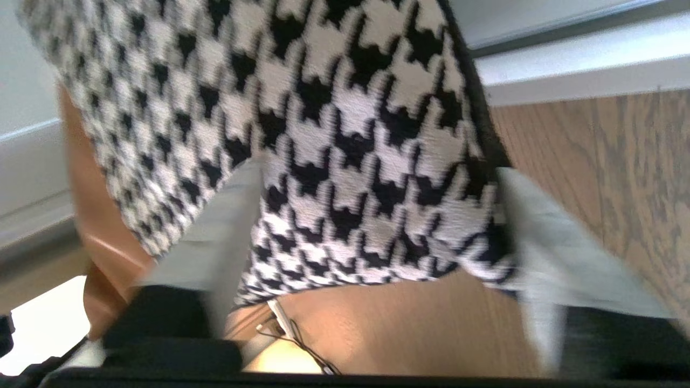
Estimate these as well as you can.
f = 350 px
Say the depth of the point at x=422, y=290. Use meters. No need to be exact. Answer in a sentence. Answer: The distance between the lens and the point at x=422, y=290 is 0.47 meters.
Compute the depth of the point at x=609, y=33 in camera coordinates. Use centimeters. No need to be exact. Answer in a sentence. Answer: The z-distance from the camera to the point at x=609, y=33 is 14 centimeters.
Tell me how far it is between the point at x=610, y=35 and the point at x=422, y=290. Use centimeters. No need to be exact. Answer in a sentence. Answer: From the point at x=610, y=35 to the point at x=422, y=290 it is 38 centimeters.
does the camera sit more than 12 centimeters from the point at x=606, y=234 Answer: Yes.
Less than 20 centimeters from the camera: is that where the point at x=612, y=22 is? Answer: Yes.
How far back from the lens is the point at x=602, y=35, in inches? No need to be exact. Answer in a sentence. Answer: The point at x=602, y=35 is at a depth of 5 inches.
